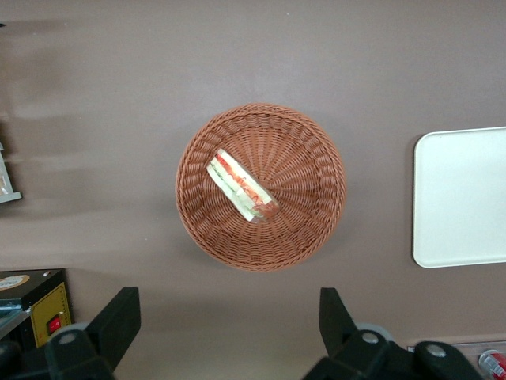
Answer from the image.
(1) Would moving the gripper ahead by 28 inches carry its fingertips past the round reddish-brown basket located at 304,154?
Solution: yes
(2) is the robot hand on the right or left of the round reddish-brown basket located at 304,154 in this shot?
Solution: left
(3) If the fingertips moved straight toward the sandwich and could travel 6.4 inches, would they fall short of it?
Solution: yes
